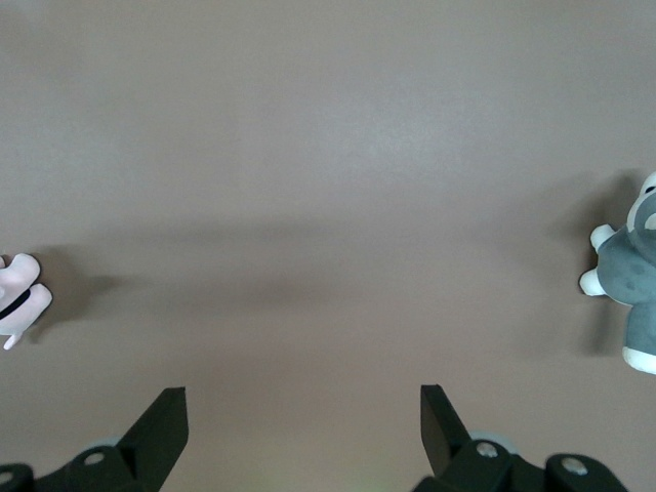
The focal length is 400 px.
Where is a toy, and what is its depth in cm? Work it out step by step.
Location: (24, 302)
Edges: (26, 254), (26, 329)
Size in pixels = 329 - 254 = 75 px
Real size: about 11.5 cm
Depth = focal length * real size / size in pixels = 400 * 11.5 / 75 = 61.3 cm
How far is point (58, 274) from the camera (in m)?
0.621
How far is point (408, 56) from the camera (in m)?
0.565
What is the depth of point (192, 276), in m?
0.622
